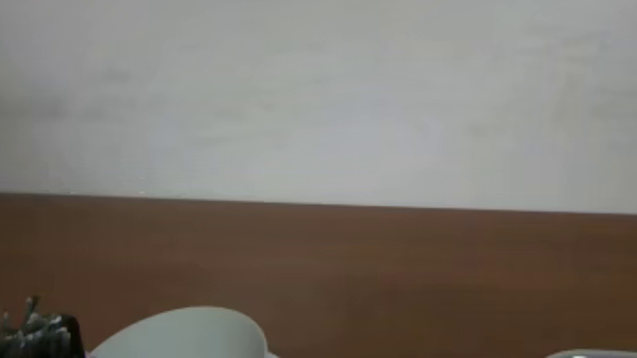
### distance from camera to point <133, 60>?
74.8 centimetres.

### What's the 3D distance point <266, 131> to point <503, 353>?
39.0 centimetres.

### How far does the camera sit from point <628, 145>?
57.7 centimetres.

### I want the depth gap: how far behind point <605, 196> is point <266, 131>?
11.5 centimetres.

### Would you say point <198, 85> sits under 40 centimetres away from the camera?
No.

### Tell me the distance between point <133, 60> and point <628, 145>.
58.7 centimetres.

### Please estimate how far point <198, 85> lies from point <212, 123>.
5.0 centimetres.

